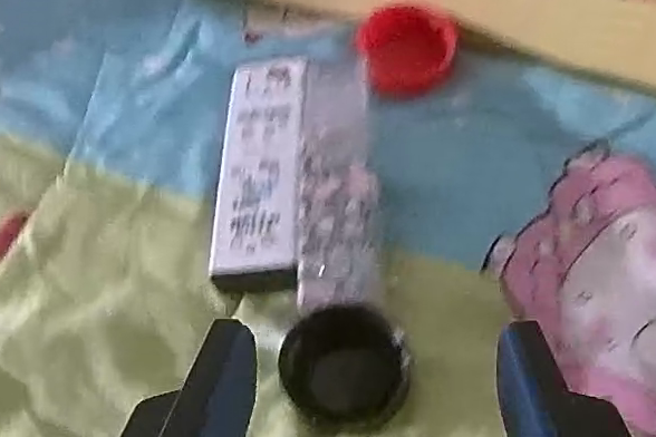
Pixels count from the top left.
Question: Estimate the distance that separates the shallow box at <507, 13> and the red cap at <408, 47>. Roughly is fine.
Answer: 0.03 metres

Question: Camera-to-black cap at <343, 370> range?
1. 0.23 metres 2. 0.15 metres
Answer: 2.

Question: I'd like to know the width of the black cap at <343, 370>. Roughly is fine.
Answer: 0.03 metres

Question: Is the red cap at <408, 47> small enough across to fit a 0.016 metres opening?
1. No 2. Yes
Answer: 1.

